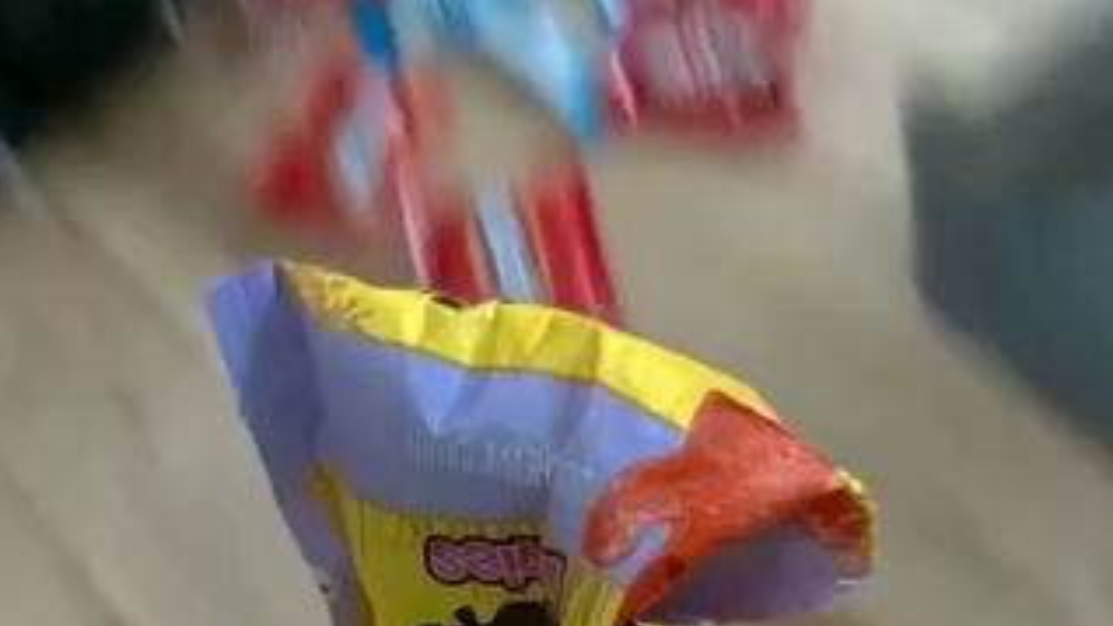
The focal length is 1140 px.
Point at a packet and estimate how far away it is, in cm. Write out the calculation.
Location: (516, 459)
Opposite edges: (293, 530), (748, 392)
Size in the image = sqrt((748 - 293)**2 + (530 - 392)**2) = 475 px
True size ~ 4.8 cm
Distance from the camera = focal length * true size / size in the image = 1140 * 4.8 / 475 = 11.5 cm
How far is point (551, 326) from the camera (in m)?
0.11
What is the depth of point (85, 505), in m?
0.44
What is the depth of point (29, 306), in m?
0.50
